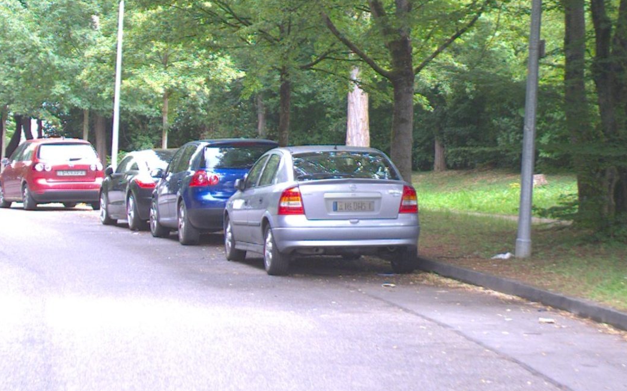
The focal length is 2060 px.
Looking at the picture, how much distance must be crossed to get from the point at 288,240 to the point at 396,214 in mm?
1266

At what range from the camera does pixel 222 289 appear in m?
20.5

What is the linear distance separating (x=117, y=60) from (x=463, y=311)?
3838 cm

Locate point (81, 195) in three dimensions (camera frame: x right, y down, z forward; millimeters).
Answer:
(-4944, -9, 43945)

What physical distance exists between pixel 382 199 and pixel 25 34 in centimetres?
3558

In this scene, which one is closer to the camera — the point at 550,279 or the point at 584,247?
the point at 550,279

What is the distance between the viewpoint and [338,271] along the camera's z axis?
2353cm

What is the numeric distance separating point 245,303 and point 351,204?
145 inches

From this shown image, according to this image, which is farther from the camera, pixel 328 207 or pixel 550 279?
pixel 328 207

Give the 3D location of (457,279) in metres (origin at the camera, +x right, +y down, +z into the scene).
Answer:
(1.55, 0.90, 22.11)

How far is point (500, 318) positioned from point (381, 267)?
6.55 m

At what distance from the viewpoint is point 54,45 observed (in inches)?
2154

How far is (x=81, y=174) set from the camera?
144 ft

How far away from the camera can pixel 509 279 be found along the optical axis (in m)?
20.4

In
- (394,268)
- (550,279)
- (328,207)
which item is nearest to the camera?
(550,279)

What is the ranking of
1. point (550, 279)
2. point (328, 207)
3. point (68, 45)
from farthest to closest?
point (68, 45), point (328, 207), point (550, 279)

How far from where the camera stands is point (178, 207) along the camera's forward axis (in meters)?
30.9

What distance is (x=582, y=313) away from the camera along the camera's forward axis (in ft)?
57.7

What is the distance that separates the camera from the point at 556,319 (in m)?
17.2

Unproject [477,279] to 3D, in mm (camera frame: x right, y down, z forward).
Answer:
(1724, 875, 21635)

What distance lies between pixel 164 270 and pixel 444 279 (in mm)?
3414

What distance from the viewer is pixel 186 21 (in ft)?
128

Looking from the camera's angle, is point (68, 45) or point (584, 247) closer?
point (584, 247)
